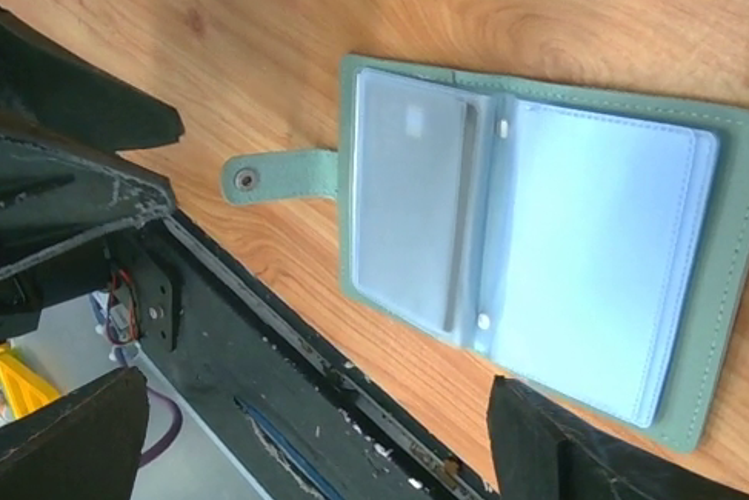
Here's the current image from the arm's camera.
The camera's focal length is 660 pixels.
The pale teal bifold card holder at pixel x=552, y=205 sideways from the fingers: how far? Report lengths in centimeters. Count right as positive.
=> +7.2
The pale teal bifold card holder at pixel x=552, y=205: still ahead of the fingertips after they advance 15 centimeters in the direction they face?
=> No
